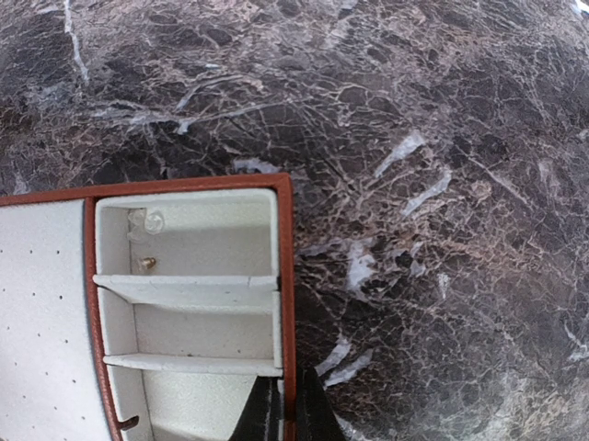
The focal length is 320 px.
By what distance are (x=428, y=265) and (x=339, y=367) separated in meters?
0.046

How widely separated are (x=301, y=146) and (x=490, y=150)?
71 millimetres

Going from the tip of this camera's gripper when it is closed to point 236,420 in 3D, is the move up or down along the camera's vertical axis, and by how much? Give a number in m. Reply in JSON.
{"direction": "down", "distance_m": 0.018}

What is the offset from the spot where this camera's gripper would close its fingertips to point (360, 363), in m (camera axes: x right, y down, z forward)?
(0.025, -0.004, 0.004)

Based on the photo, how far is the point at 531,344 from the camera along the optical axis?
94 millimetres

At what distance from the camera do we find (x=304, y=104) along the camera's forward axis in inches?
4.04

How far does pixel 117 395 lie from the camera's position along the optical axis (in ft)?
0.264

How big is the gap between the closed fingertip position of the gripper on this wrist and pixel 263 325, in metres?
0.021

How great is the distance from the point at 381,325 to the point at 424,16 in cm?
12.2

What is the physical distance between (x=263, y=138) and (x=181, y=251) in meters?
0.046

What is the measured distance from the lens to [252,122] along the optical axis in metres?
0.103

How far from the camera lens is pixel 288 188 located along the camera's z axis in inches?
3.08

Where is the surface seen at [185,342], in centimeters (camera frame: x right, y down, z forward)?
(-3.4, 4.0, 9.6)

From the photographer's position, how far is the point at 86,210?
8.1cm

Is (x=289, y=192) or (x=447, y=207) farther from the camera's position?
(x=447, y=207)

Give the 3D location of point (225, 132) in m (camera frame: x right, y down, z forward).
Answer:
(-0.021, -0.030, 0.104)

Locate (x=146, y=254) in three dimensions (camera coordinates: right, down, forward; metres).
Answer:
(-0.046, 0.011, 0.098)

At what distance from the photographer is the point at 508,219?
9.7 cm

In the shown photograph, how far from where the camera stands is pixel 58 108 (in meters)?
0.108

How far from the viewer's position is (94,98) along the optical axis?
107mm

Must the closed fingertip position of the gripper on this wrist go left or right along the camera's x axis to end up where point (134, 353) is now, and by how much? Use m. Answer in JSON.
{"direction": "left", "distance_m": 0.050}

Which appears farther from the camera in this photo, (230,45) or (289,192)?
(230,45)
